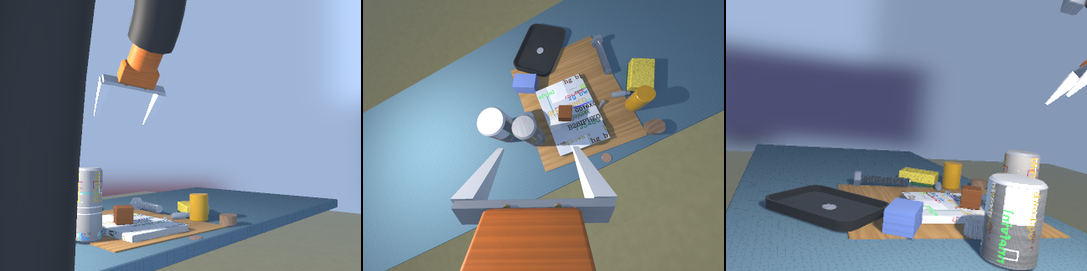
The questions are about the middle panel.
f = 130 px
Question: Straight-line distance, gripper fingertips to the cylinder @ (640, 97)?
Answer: I estimate 29.8 centimeters.

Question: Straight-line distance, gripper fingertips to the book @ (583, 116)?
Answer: I estimate 25.1 centimeters.

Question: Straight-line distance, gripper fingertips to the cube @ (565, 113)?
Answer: I estimate 20.7 centimeters.

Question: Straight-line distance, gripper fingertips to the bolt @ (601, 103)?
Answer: I estimate 29.3 centimeters.

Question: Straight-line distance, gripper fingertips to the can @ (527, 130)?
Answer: I estimate 10.4 centimeters.

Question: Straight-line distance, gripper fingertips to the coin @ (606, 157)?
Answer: I estimate 26.4 centimeters.

